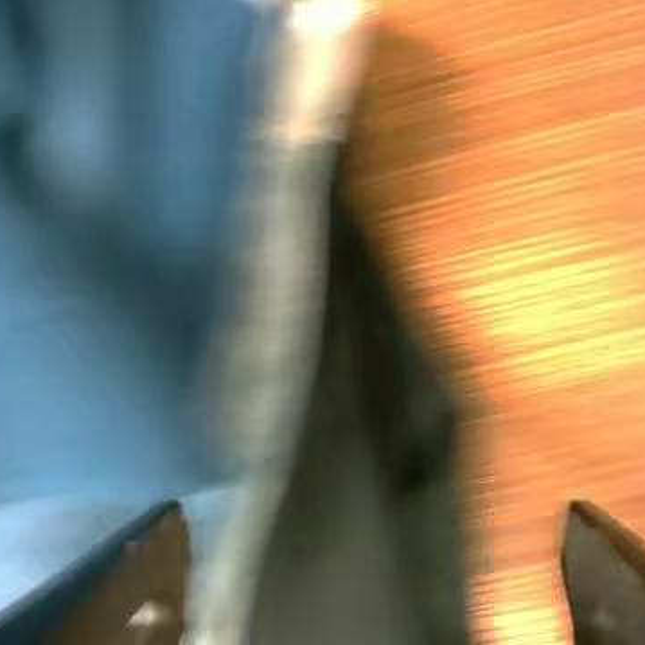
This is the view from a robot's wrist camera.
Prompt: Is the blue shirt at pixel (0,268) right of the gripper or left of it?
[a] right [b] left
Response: [b]

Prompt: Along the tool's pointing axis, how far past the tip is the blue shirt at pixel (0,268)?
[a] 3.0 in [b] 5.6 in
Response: [a]

